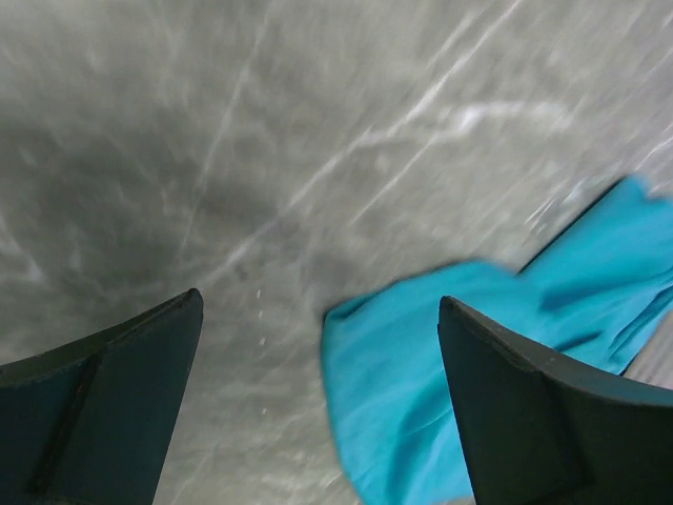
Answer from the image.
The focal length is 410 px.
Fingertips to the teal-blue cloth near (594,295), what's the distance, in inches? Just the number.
11.2
